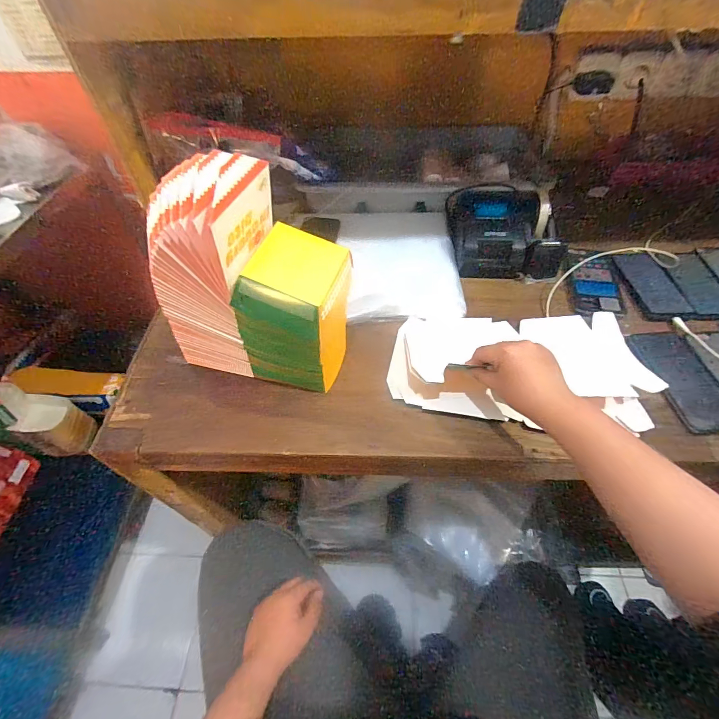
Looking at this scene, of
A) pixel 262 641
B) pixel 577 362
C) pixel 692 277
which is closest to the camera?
pixel 262 641

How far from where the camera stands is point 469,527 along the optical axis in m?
0.780

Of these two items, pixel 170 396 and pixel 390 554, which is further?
pixel 390 554

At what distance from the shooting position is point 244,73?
0.562 m

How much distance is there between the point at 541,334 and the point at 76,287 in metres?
1.050

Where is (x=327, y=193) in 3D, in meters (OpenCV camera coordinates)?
(-0.064, -0.330, 0.729)

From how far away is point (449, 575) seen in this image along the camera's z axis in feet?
2.478

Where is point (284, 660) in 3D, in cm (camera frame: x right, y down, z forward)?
(-9.1, 36.3, 44.2)

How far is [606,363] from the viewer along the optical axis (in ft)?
1.663

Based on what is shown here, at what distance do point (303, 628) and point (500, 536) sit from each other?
19.08 inches

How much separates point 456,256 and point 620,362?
0.306m

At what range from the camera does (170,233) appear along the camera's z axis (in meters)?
0.347

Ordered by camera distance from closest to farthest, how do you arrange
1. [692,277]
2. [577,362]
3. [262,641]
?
[262,641] < [577,362] < [692,277]

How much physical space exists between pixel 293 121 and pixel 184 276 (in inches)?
16.12

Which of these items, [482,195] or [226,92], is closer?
[226,92]

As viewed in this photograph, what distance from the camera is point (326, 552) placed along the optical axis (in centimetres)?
85.3

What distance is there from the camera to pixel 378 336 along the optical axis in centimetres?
58.6

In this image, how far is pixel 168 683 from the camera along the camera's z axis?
0.952 m

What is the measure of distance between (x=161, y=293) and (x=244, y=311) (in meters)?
0.109

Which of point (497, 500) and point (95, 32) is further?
point (497, 500)

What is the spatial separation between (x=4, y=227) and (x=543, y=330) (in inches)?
39.71

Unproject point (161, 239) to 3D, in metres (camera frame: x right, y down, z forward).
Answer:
(-0.195, -0.118, 0.362)

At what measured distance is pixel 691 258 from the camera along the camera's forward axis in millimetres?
635
